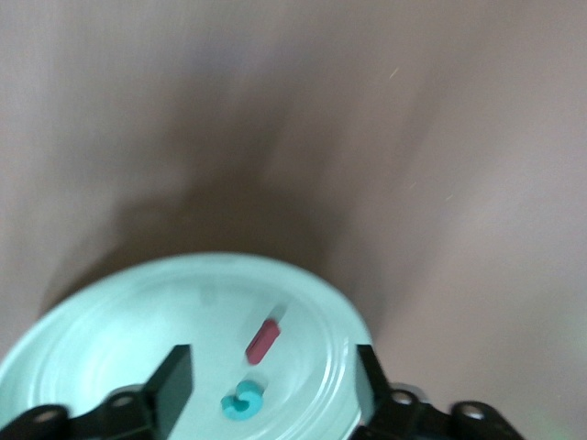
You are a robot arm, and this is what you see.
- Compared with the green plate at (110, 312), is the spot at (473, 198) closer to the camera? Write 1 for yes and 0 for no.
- 0
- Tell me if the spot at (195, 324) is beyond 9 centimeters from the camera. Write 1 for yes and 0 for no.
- 1
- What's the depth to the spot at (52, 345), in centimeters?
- 16.4 centimeters
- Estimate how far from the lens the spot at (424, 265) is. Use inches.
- 9.1 inches
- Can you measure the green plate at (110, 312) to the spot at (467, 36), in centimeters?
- 22.6 centimeters
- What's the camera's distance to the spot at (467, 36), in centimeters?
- 18.0 centimeters
